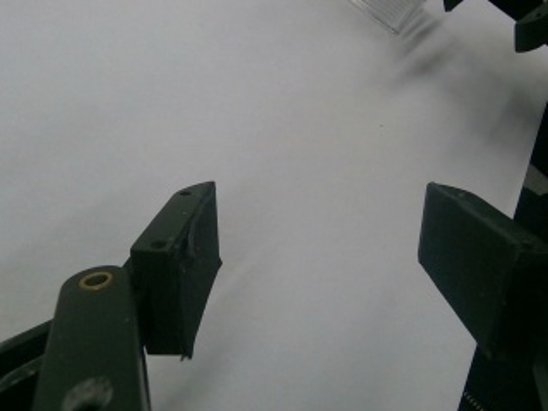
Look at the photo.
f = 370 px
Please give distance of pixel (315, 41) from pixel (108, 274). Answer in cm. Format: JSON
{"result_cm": 26.3}
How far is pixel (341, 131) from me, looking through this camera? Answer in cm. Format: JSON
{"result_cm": 24.4}
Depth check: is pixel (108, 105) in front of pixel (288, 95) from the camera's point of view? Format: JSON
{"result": true}
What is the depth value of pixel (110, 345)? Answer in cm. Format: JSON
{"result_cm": 5.6}
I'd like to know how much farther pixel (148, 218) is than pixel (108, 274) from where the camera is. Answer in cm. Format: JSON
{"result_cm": 9.4}
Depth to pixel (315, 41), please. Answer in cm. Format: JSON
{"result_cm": 28.6}
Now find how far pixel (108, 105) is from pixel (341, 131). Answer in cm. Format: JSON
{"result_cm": 13.9}
